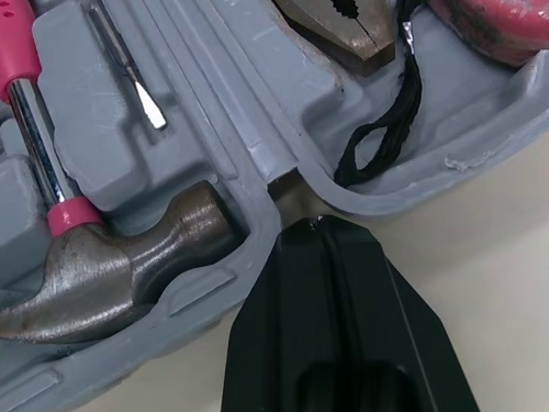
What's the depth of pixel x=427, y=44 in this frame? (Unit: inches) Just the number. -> 4.6
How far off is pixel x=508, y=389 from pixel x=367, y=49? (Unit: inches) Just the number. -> 3.5
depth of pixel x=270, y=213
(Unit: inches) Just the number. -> 3.7
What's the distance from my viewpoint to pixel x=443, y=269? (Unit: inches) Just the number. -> 4.5
